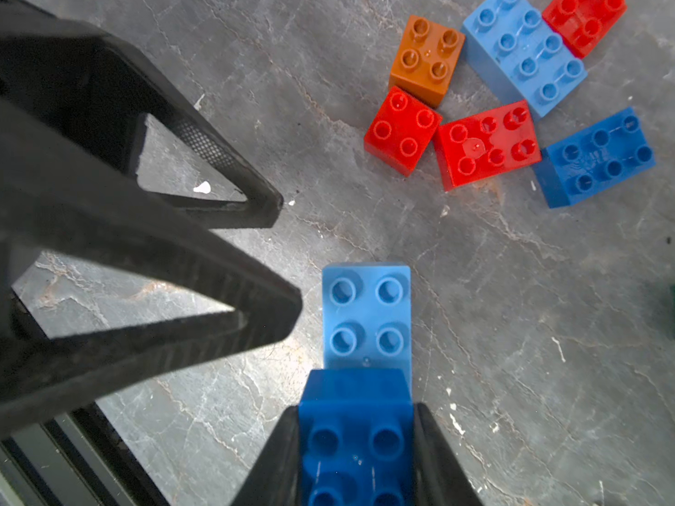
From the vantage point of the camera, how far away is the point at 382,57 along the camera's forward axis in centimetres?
18.0

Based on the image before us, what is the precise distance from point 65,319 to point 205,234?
0.204 metres

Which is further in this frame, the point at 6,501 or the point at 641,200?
the point at 6,501

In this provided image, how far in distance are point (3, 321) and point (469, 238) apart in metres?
0.185

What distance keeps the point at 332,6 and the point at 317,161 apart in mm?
87

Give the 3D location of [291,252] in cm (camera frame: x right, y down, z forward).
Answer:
(-2.8, -0.1, 19.0)

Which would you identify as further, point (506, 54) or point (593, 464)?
point (593, 464)

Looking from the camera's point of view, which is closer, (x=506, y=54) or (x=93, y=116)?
(x=93, y=116)

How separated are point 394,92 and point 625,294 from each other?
0.172 meters

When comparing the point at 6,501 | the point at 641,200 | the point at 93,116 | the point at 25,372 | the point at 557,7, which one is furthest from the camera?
the point at 6,501

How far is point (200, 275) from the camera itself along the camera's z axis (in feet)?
0.217

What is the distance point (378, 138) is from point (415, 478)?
139mm

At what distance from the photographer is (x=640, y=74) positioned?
6.51 inches

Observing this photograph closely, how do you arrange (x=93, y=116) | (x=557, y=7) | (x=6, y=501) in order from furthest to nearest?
(x=6, y=501), (x=557, y=7), (x=93, y=116)

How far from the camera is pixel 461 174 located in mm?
158

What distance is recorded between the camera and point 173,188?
0.196 meters

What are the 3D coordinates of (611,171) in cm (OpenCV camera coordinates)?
(14.5, -4.0, 15.3)

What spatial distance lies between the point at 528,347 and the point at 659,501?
114mm

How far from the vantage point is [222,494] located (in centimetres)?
20.1

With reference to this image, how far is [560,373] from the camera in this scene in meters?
0.177

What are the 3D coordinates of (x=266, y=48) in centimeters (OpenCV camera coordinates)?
(-4.2, -11.6, 18.7)

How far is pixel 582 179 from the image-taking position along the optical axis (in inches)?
6.04

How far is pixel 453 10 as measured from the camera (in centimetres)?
17.4
